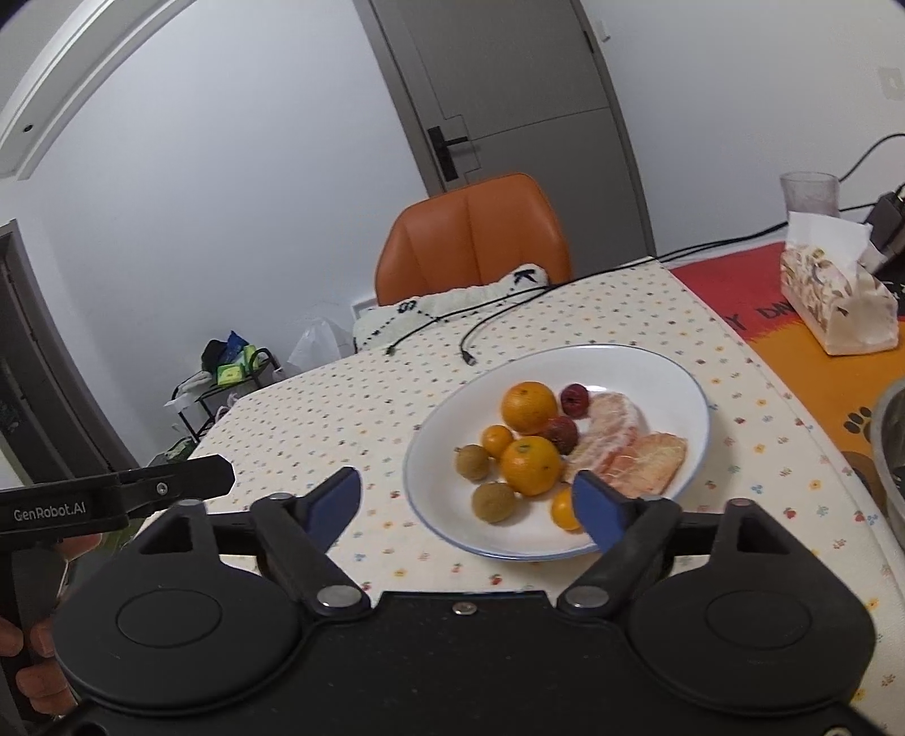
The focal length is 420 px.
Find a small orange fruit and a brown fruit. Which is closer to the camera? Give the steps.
Small orange fruit: pixel (526, 407), depth ≈ 30.8 cm
Brown fruit: pixel (495, 501), depth ≈ 25.1 cm
Comparison: 25.1 < 30.8
Closer to the camera: brown fruit
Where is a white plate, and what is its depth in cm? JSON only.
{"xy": [671, 402], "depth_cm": 26.8}
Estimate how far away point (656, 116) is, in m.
1.170
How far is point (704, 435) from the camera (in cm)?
21.3
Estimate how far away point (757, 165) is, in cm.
76.5
